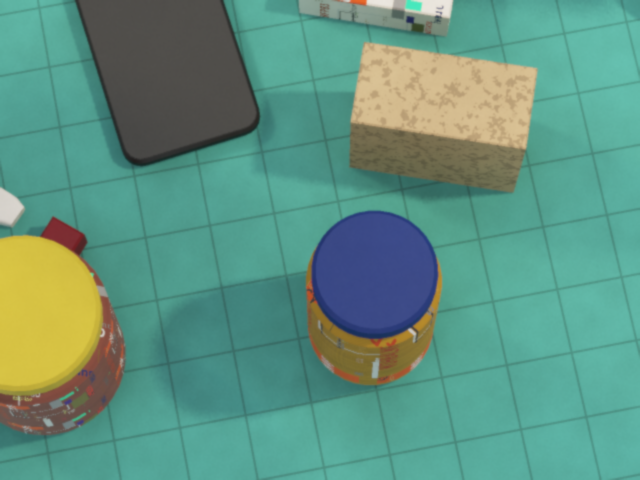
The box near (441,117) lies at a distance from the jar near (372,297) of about 10.9 cm.
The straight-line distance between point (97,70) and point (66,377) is 19.9 cm.
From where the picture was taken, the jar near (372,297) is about 102.1 cm away.
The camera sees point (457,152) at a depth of 110.1 cm.
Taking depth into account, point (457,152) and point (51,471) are 25.3 cm apart.
